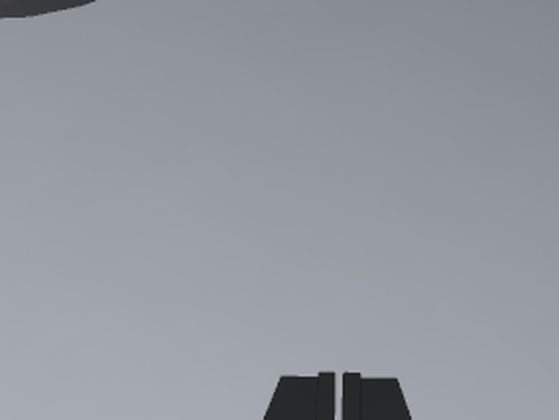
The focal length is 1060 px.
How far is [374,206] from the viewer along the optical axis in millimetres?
690

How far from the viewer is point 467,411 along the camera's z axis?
567 mm

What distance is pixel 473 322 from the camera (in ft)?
2.028

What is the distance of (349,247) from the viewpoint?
656mm

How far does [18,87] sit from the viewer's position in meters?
0.745

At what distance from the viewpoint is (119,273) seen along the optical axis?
617 mm
